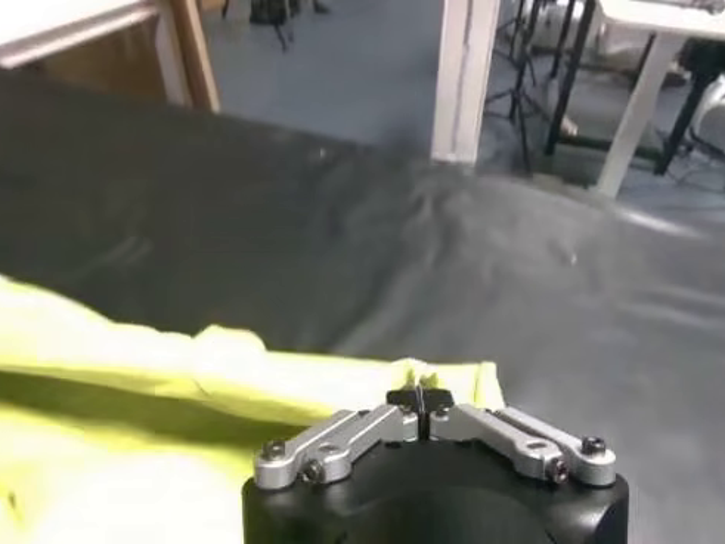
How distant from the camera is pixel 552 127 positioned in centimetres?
212.8

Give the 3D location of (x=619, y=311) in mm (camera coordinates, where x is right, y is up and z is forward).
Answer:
(206, -31, 375)

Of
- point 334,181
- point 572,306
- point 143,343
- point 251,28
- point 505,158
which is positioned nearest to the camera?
point 143,343

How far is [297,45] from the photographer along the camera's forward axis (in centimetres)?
324.8

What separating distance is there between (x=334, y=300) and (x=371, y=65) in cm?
294.4

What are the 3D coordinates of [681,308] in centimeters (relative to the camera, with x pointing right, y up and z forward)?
(26.0, -2.9, 37.7)

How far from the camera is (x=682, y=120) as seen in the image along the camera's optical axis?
6.396ft

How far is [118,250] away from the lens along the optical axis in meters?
0.422

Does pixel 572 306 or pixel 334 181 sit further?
pixel 334 181

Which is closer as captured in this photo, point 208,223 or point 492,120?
point 208,223

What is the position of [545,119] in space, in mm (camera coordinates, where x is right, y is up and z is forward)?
(922, 768, 2397)

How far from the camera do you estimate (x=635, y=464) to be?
28.1 centimetres

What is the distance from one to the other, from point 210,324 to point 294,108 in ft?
7.761

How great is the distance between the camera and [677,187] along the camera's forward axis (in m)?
2.025

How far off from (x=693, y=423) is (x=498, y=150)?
81.62 inches

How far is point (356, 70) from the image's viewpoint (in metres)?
2.957

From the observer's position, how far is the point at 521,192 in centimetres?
49.6

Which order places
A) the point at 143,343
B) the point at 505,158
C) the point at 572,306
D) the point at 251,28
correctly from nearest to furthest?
1. the point at 143,343
2. the point at 572,306
3. the point at 505,158
4. the point at 251,28

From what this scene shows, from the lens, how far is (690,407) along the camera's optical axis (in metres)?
0.310

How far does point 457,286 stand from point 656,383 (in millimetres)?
160

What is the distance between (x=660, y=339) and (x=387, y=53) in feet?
10.480

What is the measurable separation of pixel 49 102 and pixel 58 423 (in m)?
0.487

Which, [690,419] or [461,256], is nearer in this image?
[690,419]
